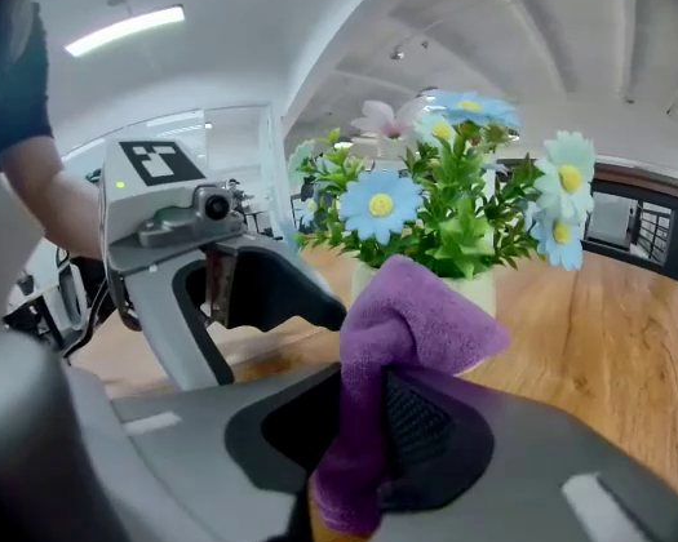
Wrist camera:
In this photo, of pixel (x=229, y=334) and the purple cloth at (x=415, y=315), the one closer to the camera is the purple cloth at (x=415, y=315).
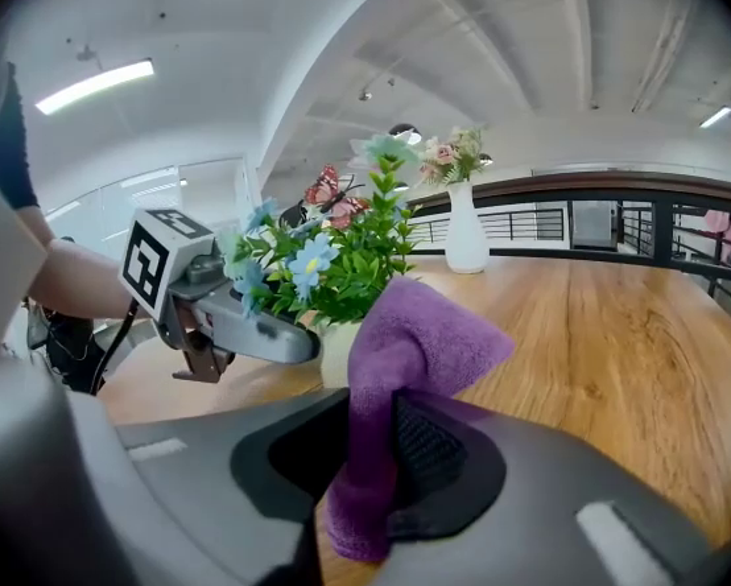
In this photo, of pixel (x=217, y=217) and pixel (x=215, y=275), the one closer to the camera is pixel (x=215, y=275).
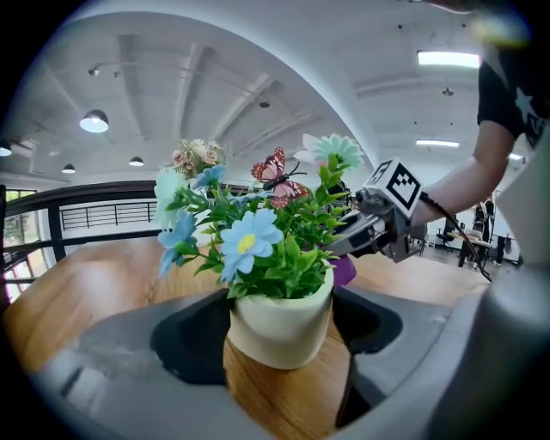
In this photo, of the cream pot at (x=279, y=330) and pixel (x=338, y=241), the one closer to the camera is the cream pot at (x=279, y=330).
